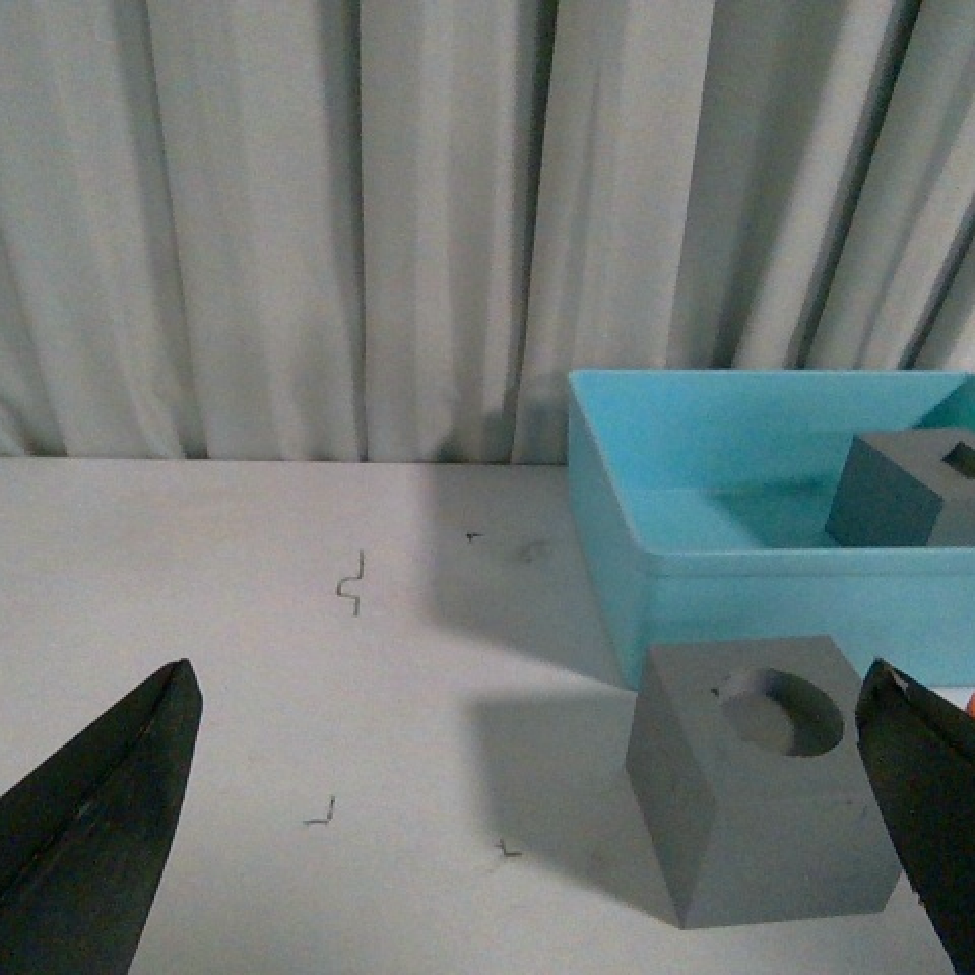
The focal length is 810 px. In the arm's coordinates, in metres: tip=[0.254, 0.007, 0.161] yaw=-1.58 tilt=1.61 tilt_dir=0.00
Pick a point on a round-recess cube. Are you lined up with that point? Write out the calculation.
Round-recess cube: at (766, 803)
Where the gripper would land if it went straight down: below the picture
Gap right in the picture ≈ 0.119 m
Gap up in the picture ≈ 0.132 m
Picture right, in the arm's axes = (cos(yaw), sin(yaw)) = (cos(-1.58), sin(-1.58)) = (-0.009, -1.000)
Picture up, in the arm's axes = (-sin(yaw), cos(yaw)) = (1.000, -0.009)
Move = gap right × picture right + gap up × picture up = 0.119 × (-0.009, -1.000) + 0.132 × (1.000, -0.009) = (0.131, -0.120) m
Target = tip + move = (0.254, 0.007) + (0.131, -0.120) = (0.385, -0.113) m
Length of the move = √(0.131² + (-0.120)²) = 0.178 m
Lined up (within 0.02 m)? 0.178 ≥ 0.02, so no
